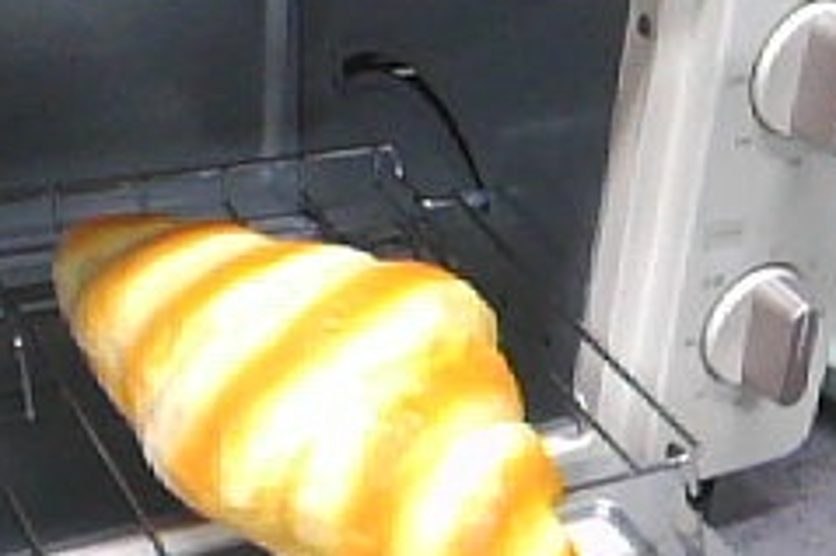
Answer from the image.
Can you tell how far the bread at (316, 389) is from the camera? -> Roughly 13.6 inches
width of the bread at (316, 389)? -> Roughly 2.7 inches
